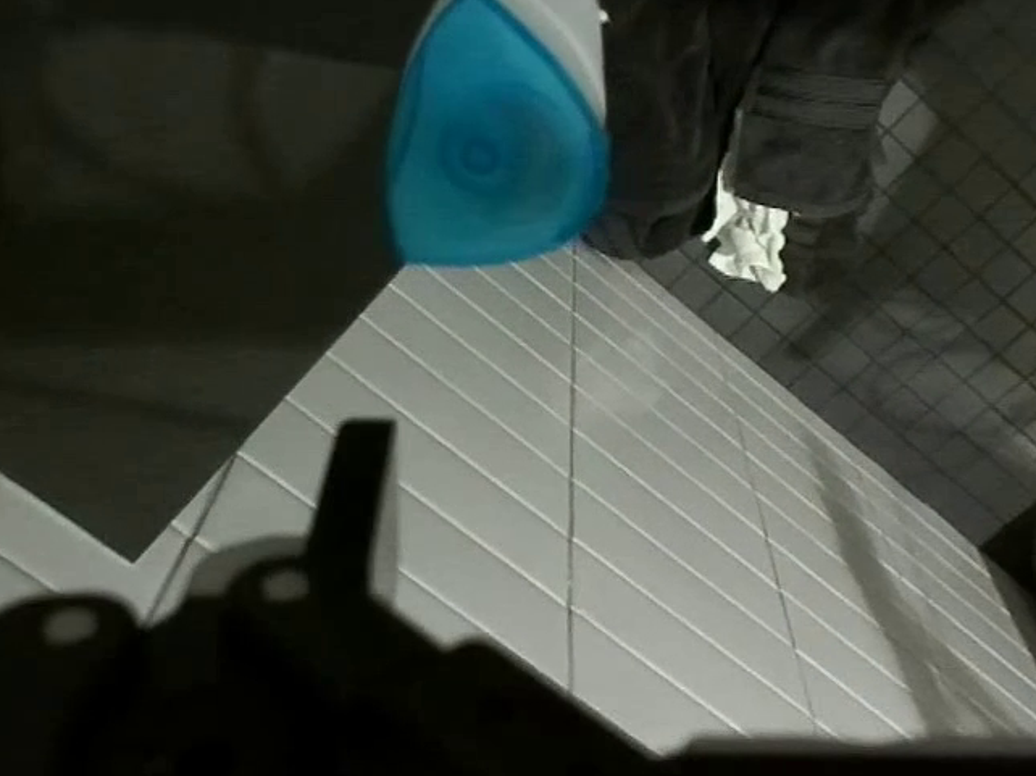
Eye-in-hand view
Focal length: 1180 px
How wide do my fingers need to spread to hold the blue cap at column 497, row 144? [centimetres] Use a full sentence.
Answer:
Edge to edge, the blue cap at column 497, row 144 spans 3.7 centimetres.
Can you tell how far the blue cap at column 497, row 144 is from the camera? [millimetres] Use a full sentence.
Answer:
The camera is separated from the blue cap at column 497, row 144 by 202 millimetres.
